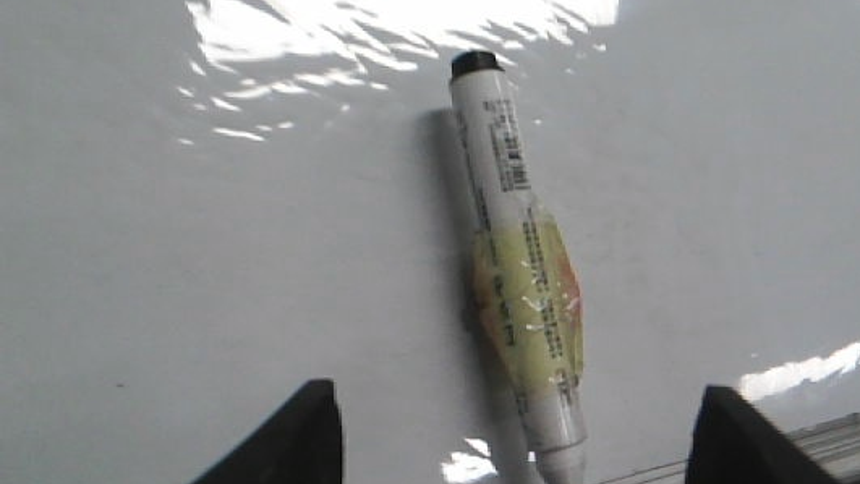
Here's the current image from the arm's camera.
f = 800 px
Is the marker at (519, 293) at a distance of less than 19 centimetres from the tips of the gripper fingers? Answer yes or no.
Yes.
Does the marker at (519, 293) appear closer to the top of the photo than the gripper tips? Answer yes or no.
Yes.
